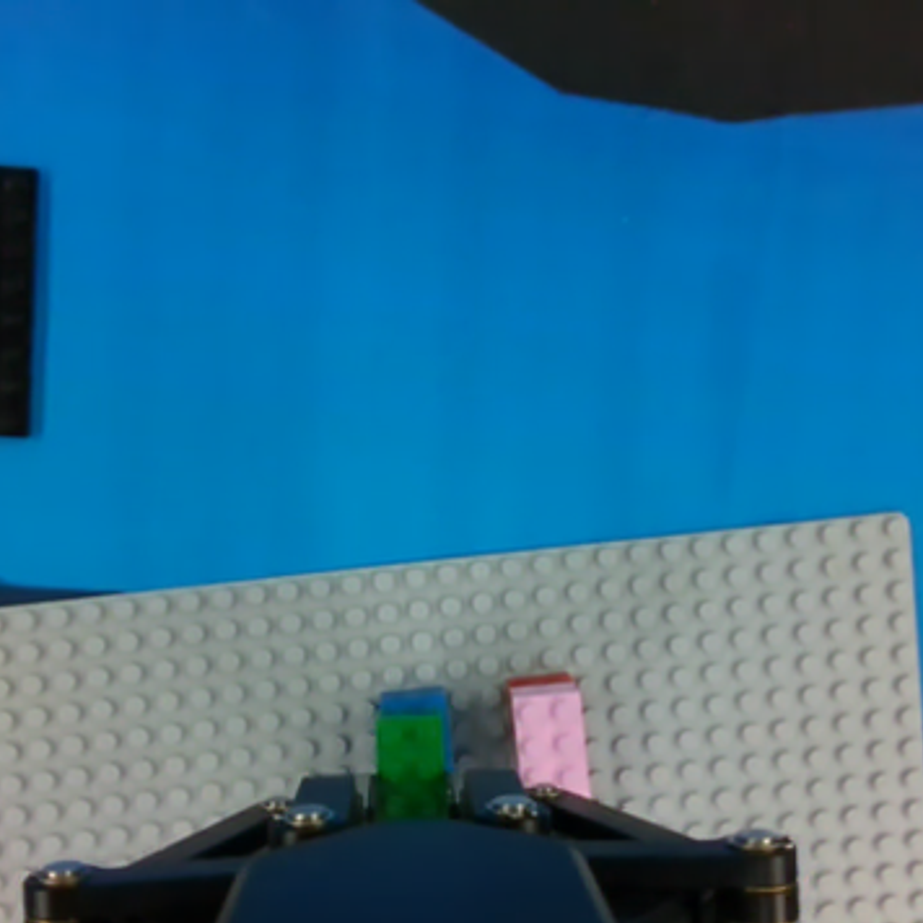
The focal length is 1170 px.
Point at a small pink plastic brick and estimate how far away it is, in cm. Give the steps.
Location: (548, 709)
Edges: (516, 741), (583, 734)
Size in the image = √((583 - 516)² + (741 - 734)²) = 67 px
Actual size ≈ 1.6 cm
Distance from the camera = focal length · actual size / size in the image = 1170 · 1.6 / 67 = 27.9 cm
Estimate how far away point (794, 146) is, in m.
0.289
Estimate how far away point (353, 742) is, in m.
0.294
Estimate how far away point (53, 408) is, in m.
0.288
